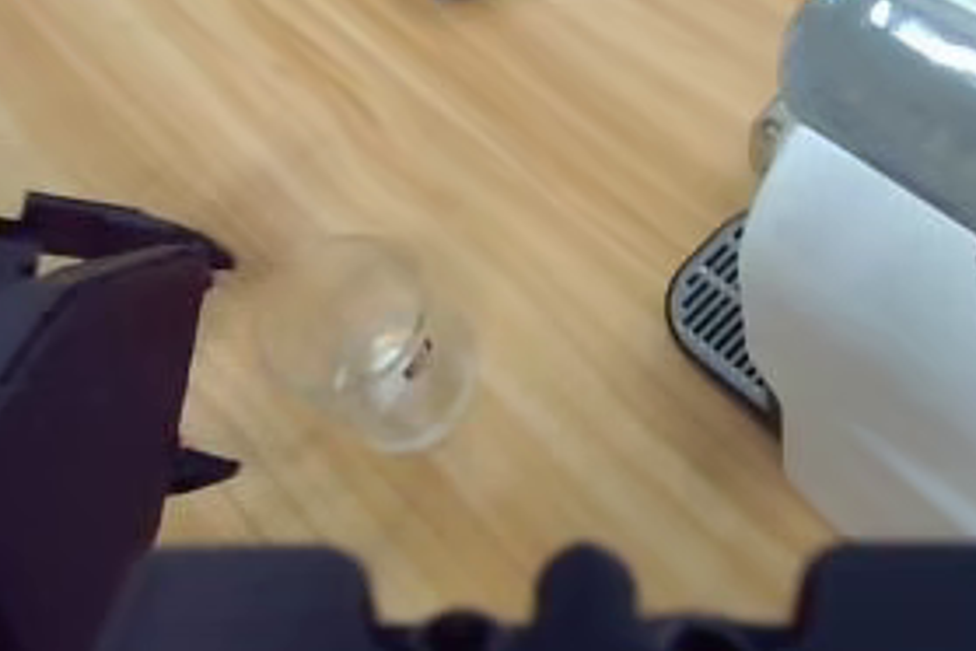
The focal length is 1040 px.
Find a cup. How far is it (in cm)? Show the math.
Pixel: (355, 327)
Endpoints: (310, 401), (426, 285)
Size in the image = sqrt((426 - 310)^2 + (401 - 285)^2) = 164 px
True size ≈ 7.8 cm
Depth = focal length * true size / size in the image = 1040 * 7.8 / 164 = 49.5 cm
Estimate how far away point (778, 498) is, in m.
0.433
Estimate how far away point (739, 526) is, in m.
0.431
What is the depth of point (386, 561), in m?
0.450
